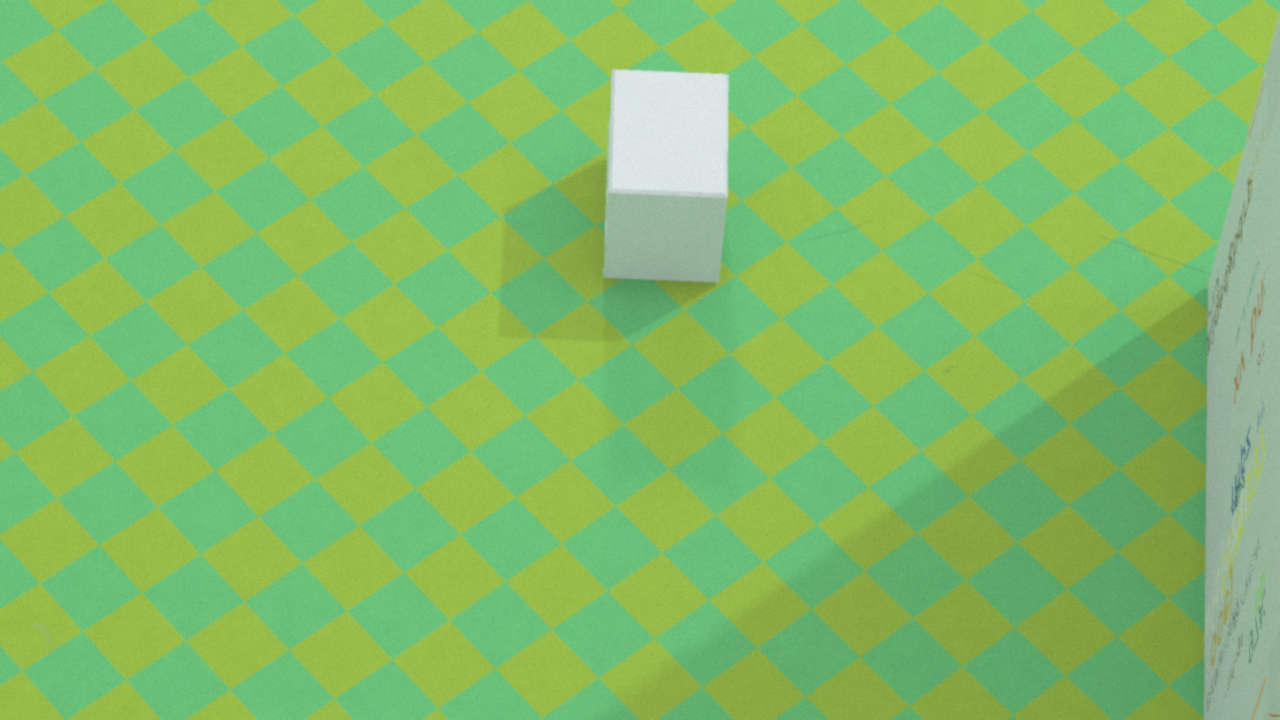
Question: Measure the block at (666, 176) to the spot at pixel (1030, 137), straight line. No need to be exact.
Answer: About 5 in.

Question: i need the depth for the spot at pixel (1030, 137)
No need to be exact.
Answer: That's 46 in.

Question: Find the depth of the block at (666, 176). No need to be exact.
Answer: Roughly 43 in.

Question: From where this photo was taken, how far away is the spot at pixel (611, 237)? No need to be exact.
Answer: About 44 in from the camera.

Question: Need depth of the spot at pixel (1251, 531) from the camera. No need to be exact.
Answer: About 39 in.

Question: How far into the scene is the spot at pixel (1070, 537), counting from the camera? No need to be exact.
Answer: 43 in or so.

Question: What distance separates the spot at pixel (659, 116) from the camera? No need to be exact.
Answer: Somewhere near 44 in.

